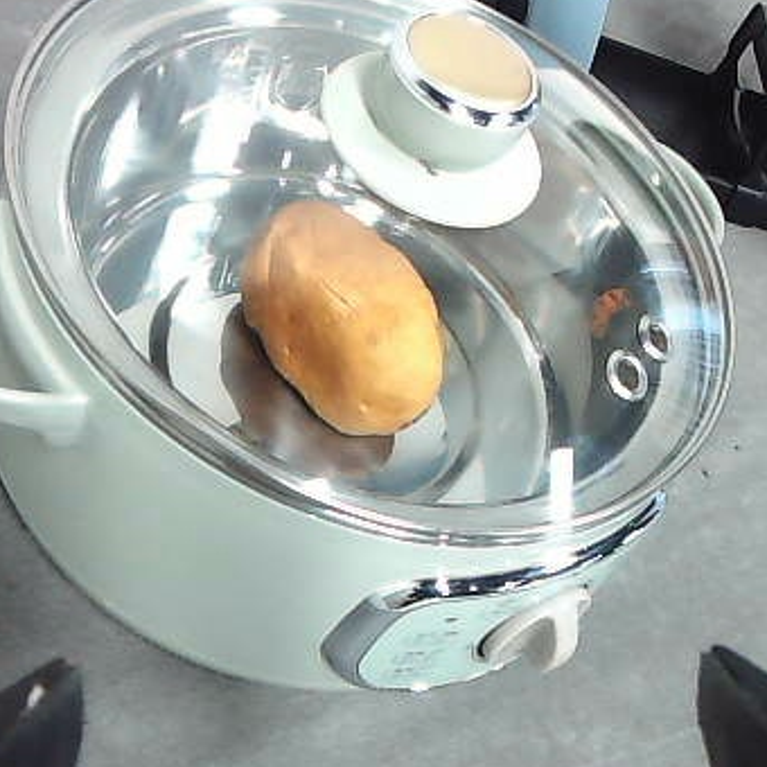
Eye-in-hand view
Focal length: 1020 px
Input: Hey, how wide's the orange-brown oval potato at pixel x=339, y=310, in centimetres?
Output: 8.7
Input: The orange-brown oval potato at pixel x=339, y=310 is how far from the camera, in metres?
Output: 0.354
